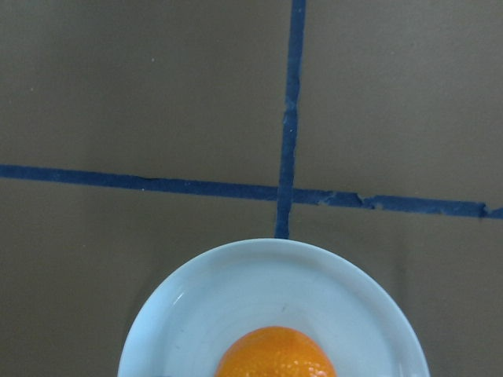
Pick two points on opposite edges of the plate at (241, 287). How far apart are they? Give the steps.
True size: about 15.6 cm
Edges: (141, 307), (398, 307)
Apparent size = 398 - 141 = 257 px
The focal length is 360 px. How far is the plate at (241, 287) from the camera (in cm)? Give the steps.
Depth = focal length * true size / apparent size = 360 * 15.6 / 257 = 21.9 cm
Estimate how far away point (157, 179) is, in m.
0.25
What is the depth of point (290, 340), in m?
0.21
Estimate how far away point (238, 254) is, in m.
0.23
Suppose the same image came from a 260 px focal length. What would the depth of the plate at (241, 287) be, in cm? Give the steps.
Depth = focal length * true size / apparent size = 260 * 15.6 / 257 = 15.8 cm
